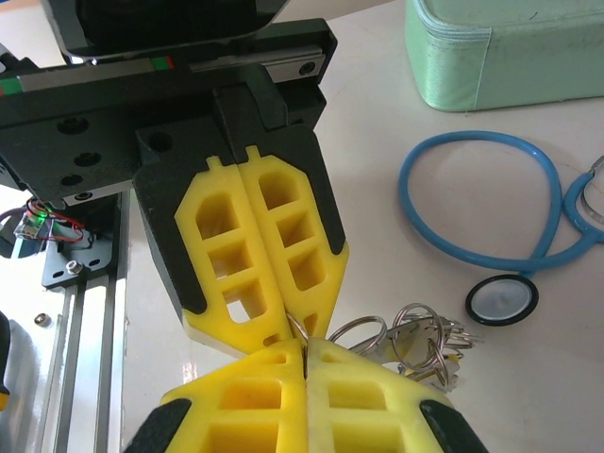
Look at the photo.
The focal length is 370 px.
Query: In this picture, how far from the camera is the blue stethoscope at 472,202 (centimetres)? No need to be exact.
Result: ~32 cm
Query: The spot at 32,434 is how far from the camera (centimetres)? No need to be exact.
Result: ~26 cm
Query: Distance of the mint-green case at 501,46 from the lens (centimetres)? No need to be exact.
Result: ~33 cm
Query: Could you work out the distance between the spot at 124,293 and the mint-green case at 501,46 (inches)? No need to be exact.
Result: ~16 in
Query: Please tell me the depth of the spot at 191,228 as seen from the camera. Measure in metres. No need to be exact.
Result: ~0.09 m
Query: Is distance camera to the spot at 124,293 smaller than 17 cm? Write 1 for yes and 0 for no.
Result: 0
